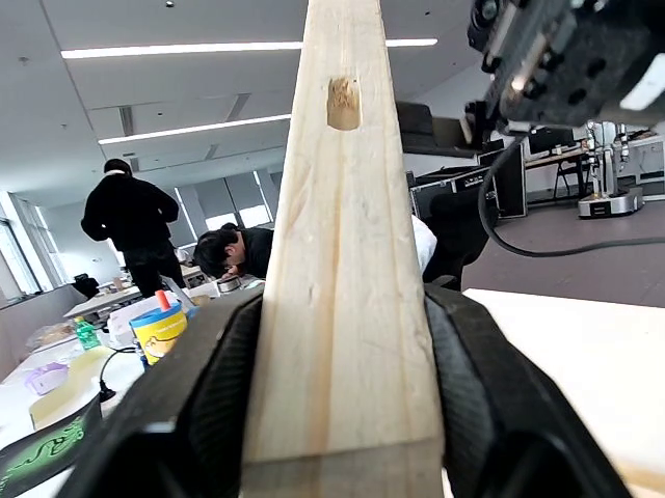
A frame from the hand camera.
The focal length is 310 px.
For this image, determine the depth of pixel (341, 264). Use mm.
82

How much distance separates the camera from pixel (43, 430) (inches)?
28.0

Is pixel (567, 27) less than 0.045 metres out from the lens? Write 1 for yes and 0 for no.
0

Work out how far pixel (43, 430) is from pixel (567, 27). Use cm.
106.4

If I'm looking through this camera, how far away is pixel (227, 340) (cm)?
6.2

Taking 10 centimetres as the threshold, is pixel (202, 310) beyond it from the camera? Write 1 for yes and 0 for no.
0

